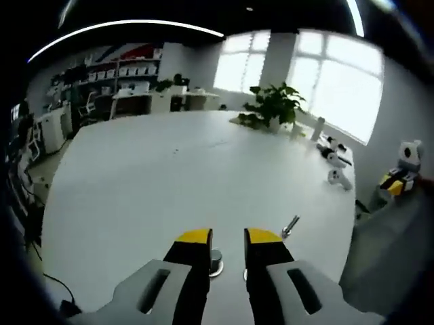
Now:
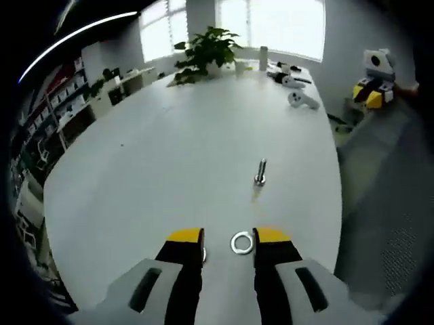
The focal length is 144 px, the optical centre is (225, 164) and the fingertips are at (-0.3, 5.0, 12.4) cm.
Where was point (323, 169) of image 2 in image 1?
[337, 241]
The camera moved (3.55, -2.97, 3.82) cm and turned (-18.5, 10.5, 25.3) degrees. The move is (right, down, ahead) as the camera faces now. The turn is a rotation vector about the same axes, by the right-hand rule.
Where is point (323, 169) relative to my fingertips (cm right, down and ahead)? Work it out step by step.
Same point in image 1: (337, 241)
Lens distortion: too large to triangulate
Depth ≈ 26.1 cm
Right of the camera ≈ 21.4 cm
Down from the camera ≈ 1.0 cm
From the fingertips = (right, down, depth) − fingertips = (21.4, 1.0, 26.1) − (-0.3, 5.0, 12.4) = (21.7, -4.0, 13.7) cm
Is that point where the fingertips would close? no
